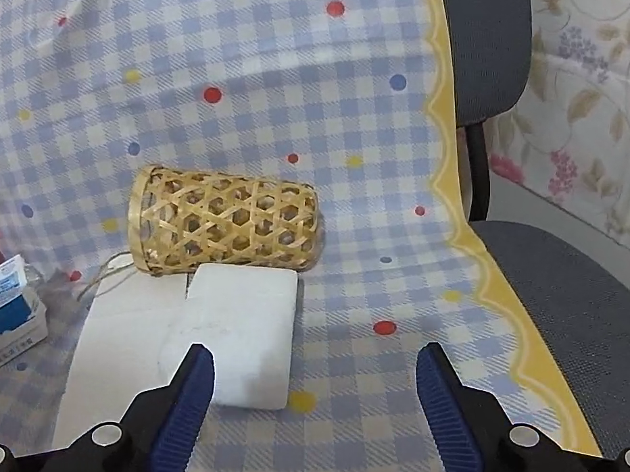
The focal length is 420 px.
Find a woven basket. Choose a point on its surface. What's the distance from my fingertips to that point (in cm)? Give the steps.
Where the fingertips would meet: at (316, 364), depth ≈ 12.9 cm
Woven basket: at (224, 228), depth ≈ 28.9 cm
Ahead = object depth - fingertip depth = 28.9 - 12.9 = 16.0 cm
Right of the fingertips ≈ -6.3 cm
Down from the fingertips ≈ -5.1 cm
Straight-line distance = √(ahead² + right² + down²) = √(16.0² + (-6.3)² + (-5.1)²) = 17.9 cm
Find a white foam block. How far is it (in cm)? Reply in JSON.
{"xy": [251, 339], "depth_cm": 22.0}
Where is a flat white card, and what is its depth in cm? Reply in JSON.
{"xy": [119, 350], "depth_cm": 25.3}
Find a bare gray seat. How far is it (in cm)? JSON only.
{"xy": [612, 343], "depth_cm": 21.4}
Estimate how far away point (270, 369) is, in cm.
21.0
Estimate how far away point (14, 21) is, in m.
0.27
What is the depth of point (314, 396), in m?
0.23
